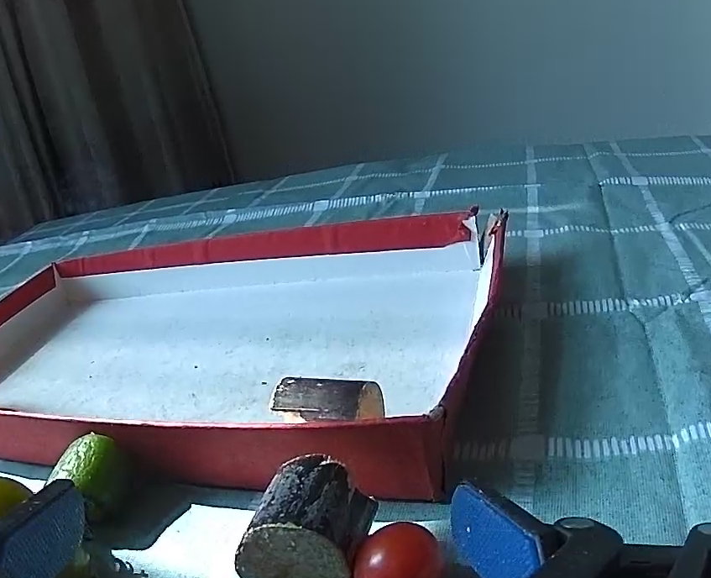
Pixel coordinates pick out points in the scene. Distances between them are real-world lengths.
Euclidean pixel 504,553–pixel 57,370:
31 centimeters
pixel 609,517 z-depth:
17 centimeters
pixel 301,253 distance from pixel 332,439:
20 centimeters
pixel 154,464 z-depth:
22 centimeters
